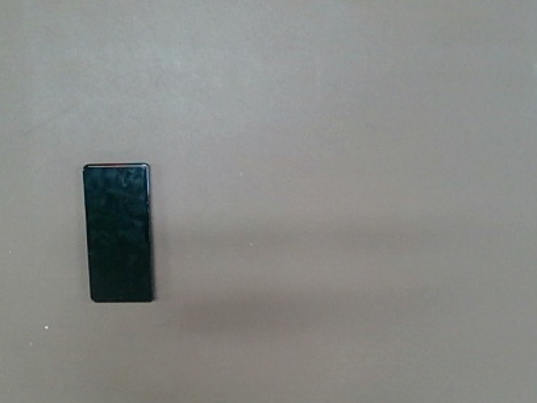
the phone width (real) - 7.5 centimeters
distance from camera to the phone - 57.7 centimeters
